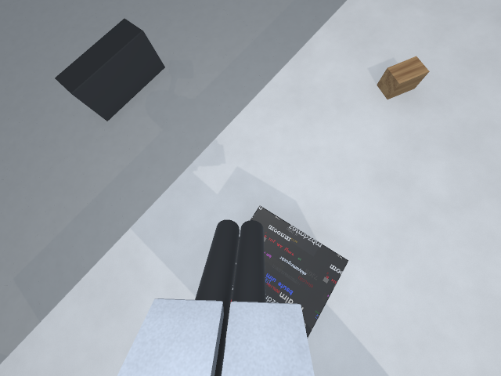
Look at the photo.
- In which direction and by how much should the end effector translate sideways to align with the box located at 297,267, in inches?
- 1.6 inches right
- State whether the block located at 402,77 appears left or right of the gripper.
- right
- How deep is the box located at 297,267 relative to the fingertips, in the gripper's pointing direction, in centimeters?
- 2.0 centimeters
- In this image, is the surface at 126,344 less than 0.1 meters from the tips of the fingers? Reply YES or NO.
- NO
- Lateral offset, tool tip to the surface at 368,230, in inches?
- 5.3 inches right
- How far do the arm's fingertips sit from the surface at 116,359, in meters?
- 0.235 meters
